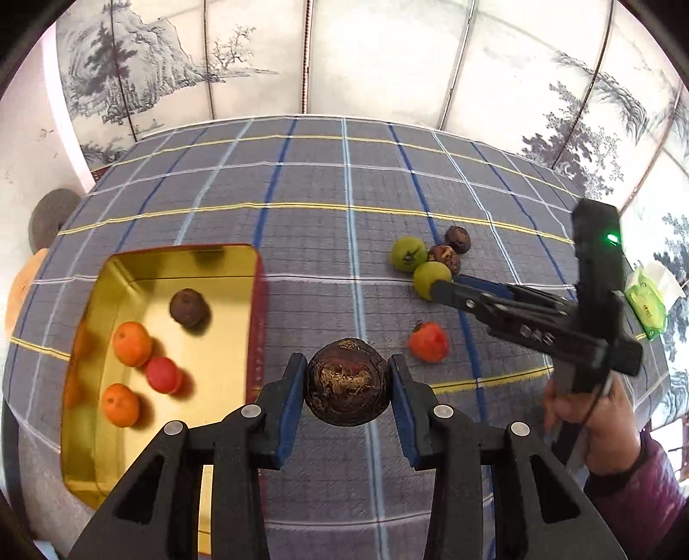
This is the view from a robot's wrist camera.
What distance separates the spot at <328, 369> from the camera (inches)? Answer in JSON. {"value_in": 4.0}
Distance from camera: which is greater, the spot at <305, 293> or the spot at <517, 146>? Answer in JSON. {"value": "spot at <517, 146>"}
In this picture, how far from the camera is the spot at <162, 330> (inches)? Answer in JSON. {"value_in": 8.5}
camera distance: the spot at <451, 316> less than the spot at <234, 247>? Answer in JSON. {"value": false}
So is the spot at <369, 428> further from the camera than 4 inches, would you say? Answer in JSON. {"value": true}
